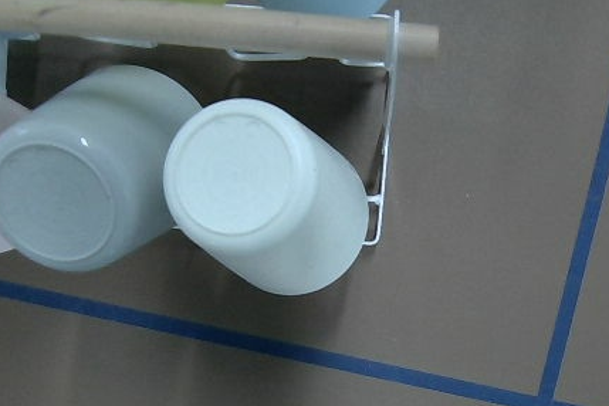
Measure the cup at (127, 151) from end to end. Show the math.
Real size ~ 9.8 cm
Edges: (3, 233), (198, 106)
Size in pixels = sqrt((198 - 3)**2 + (233 - 106)**2) = 233 px
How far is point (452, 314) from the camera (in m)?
0.406
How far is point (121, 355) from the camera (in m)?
0.404
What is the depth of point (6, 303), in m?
0.400
